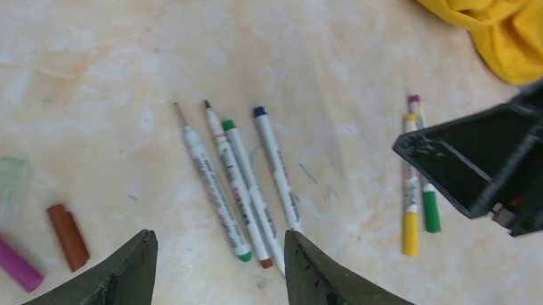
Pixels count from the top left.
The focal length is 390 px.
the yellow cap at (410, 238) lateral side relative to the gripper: right
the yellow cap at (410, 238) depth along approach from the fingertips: 4.8 inches
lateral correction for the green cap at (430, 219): right
